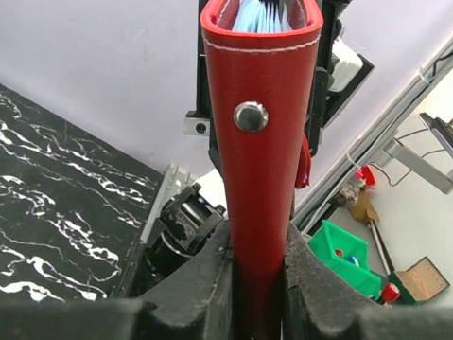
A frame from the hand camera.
**What's the distance to the red card holder at <259, 64> from the camera position? Tell me briefly.**
That's 0.076 metres.

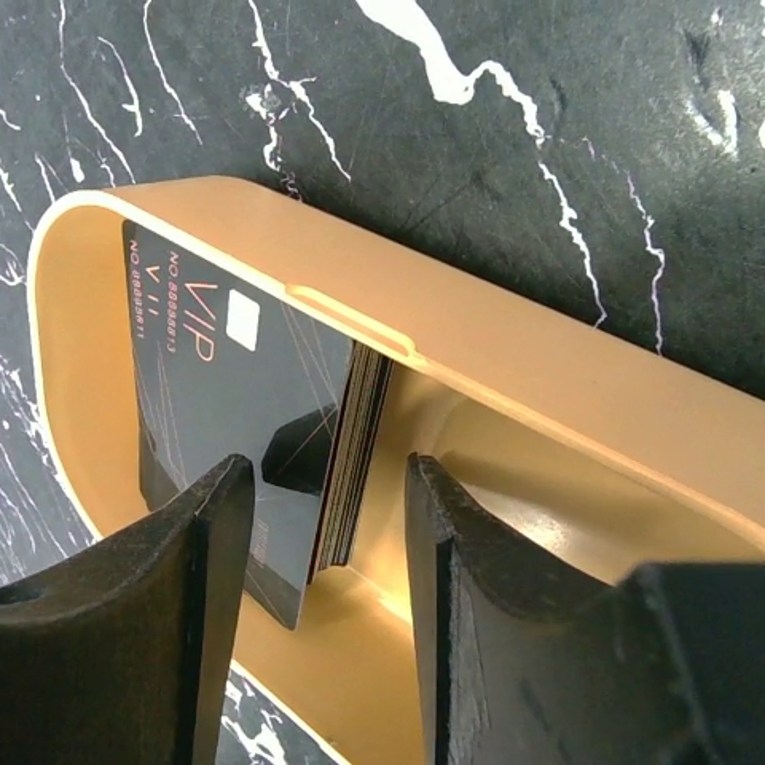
**What's the distance to the tan tray at <625, 458> from the camera position? Tell me briefly.**
That's 0.084 metres.

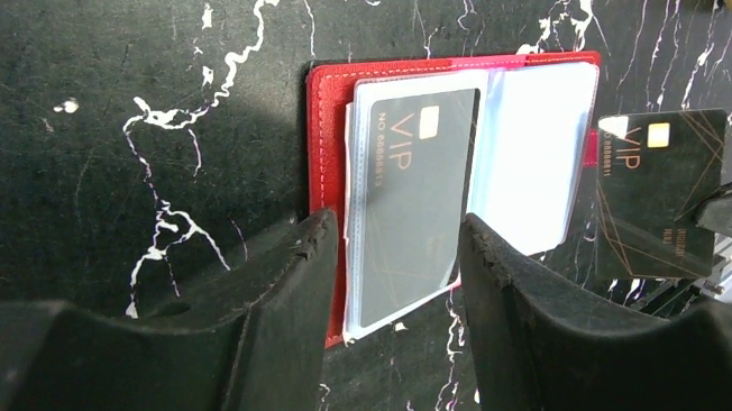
**What's the distance to the dark VIP credit card at <661, 146> from the camera position? Tell me briefly.**
That's 0.218 metres.

